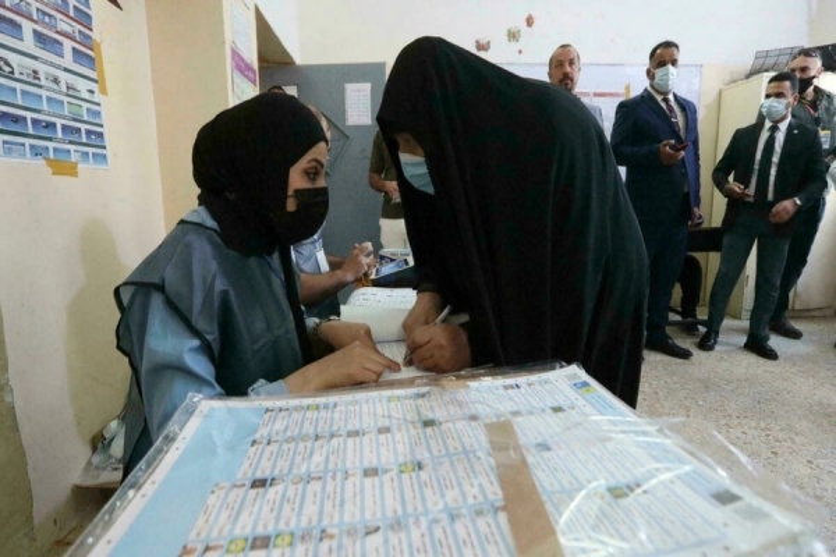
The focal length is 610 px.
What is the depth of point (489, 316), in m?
1.060
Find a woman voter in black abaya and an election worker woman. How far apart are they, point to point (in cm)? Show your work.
Woman voter in black abaya: at (512, 222), depth: about 105.7 cm
Election worker woman: at (237, 277), depth: about 113.2 cm
Gap across the image: about 50.3 cm
Depth gap = 113.2 - 105.7 = 7.5 cm
Straight-line distance = sqrt(gap across the image^2 + depth gap^2) = sqrt(50.3^2 + 7.5^2) = 50.9 cm
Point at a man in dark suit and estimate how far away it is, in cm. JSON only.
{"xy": [661, 183], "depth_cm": 326.7}
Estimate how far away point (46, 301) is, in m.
1.457
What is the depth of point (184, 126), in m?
2.116
